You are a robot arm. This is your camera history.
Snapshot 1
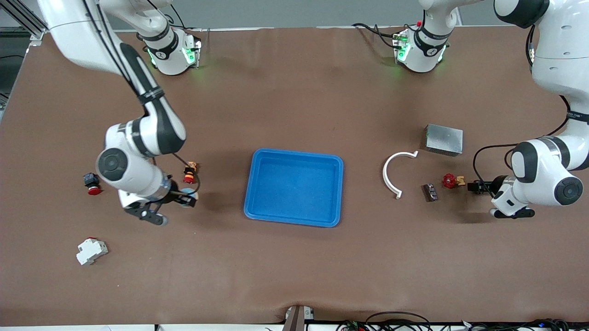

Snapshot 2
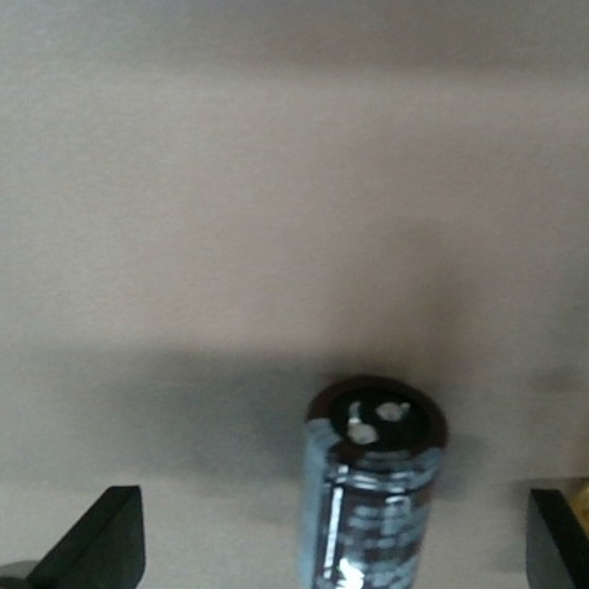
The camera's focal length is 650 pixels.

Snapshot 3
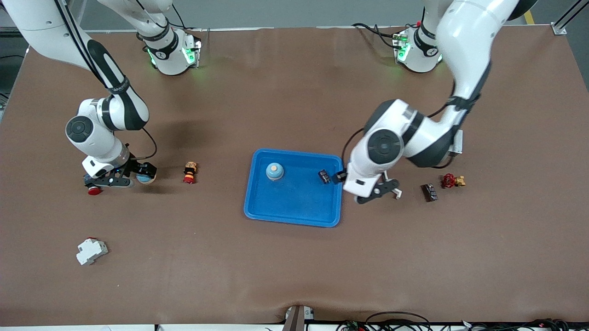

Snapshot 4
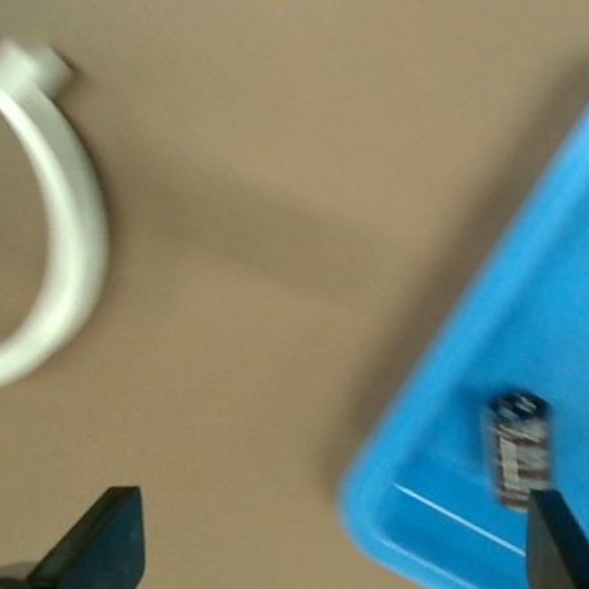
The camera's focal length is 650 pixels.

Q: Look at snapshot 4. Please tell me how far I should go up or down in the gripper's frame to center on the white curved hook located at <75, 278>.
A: Up 0.051 m.
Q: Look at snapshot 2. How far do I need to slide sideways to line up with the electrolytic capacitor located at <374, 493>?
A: Right 0.010 m.
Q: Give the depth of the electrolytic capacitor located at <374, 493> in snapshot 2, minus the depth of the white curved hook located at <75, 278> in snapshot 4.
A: -0.157 m.
